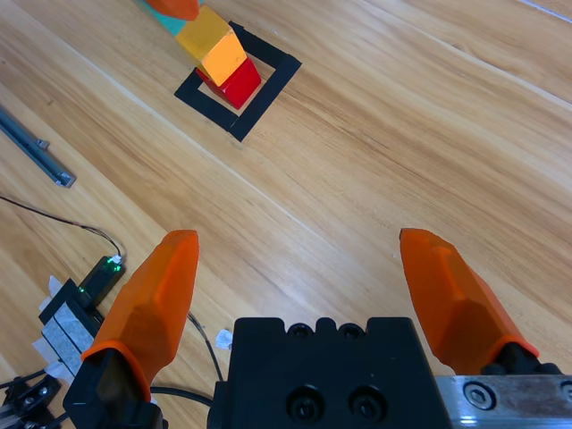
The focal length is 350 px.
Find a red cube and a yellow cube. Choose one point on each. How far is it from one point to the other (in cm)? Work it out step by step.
Red cube: pixel (243, 82), depth ≈ 34.1 cm
Yellow cube: pixel (207, 37), depth ≈ 28.9 cm
Offset across the image ≈ 2.9 cm
Depth offset = 34.1 − 28.9 = 5.2 cm
Total distance = √(offset across the image² + depth offset²) = √(2.9² + 5.2²) = 6.0 cm
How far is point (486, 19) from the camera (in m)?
0.322
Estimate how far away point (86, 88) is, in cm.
41.4
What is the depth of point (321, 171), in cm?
33.5
